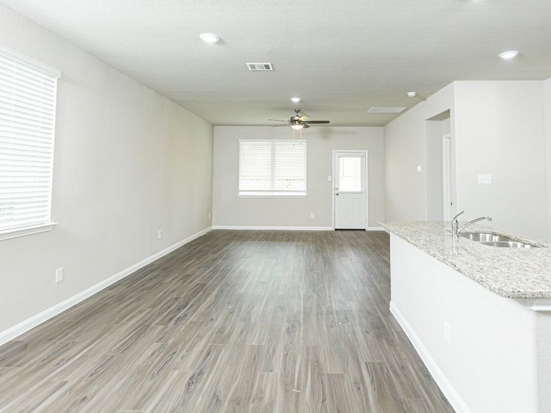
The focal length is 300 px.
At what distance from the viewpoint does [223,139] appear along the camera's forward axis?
799 cm

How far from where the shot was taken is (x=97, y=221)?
3633 millimetres

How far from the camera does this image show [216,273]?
166 inches

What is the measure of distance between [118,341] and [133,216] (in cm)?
224

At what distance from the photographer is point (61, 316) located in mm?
2952

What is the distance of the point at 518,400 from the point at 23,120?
3.70 m

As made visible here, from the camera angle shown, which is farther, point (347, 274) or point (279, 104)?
point (279, 104)

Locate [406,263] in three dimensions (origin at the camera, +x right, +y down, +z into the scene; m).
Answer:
(1.10, 0.48, 2.44)

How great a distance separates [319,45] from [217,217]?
18.9 feet

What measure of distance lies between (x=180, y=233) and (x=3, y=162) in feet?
11.9

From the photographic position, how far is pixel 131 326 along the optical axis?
2.70 meters

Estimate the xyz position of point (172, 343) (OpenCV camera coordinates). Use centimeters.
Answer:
(-77, 105, 238)

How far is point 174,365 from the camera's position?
82.4 inches

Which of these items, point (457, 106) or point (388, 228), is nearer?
point (388, 228)

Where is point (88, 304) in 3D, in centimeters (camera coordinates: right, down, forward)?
(-187, 99, 323)

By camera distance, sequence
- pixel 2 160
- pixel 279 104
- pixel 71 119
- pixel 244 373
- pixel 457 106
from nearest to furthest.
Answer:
1. pixel 244 373
2. pixel 2 160
3. pixel 71 119
4. pixel 457 106
5. pixel 279 104

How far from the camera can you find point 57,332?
265cm

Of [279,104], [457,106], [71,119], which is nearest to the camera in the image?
[71,119]

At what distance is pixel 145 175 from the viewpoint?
4656 millimetres

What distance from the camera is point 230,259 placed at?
16.2 ft

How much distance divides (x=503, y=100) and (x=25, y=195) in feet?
18.3

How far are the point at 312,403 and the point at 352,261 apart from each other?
10.7 ft
